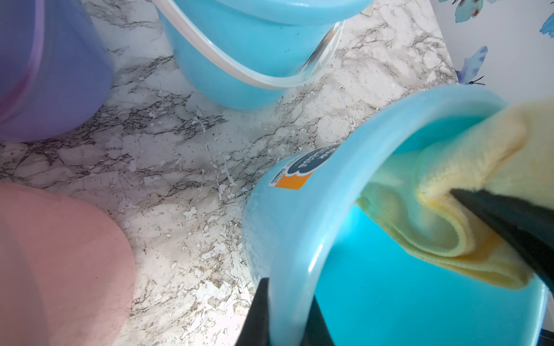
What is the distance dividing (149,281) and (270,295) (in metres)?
0.222

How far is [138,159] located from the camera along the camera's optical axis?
22.8 centimetres

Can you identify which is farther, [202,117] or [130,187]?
[202,117]

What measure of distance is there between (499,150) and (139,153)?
0.960ft

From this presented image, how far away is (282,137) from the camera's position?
0.954 ft

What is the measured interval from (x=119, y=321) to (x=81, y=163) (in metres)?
0.163

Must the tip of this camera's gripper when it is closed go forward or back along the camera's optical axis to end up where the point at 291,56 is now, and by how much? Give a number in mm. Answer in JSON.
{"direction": "forward", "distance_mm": 52}

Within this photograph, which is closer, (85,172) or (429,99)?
(429,99)

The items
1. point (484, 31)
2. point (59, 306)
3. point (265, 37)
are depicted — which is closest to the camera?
point (265, 37)

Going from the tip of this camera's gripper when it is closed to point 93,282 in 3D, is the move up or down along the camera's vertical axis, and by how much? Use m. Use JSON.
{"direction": "down", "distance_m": 0.051}

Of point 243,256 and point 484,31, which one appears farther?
point 484,31

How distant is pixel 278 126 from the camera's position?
0.292 metres

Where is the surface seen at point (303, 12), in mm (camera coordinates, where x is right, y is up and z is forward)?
(13, 82, 104)

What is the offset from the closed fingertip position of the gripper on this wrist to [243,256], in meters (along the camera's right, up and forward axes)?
(-0.047, -0.046, 0.154)

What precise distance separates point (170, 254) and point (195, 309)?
66 millimetres

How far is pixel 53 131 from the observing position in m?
0.189

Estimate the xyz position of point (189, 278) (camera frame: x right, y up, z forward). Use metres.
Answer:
(-0.106, -0.112, 0.227)

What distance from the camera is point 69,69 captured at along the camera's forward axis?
15.9cm

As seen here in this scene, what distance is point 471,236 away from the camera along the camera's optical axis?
0.083 m

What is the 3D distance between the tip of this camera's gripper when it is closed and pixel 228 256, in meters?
0.168

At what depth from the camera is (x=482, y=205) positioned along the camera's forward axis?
7.6 cm

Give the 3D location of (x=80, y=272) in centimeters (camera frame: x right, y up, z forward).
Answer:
(-20.1, -9.0, 19.5)

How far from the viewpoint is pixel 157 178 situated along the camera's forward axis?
0.232 meters

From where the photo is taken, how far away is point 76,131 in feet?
0.702

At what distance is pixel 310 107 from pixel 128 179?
26.4cm

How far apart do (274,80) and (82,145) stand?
225mm

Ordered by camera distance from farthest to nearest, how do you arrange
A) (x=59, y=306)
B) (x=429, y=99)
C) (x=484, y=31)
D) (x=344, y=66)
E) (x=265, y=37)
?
(x=484, y=31)
(x=344, y=66)
(x=59, y=306)
(x=265, y=37)
(x=429, y=99)
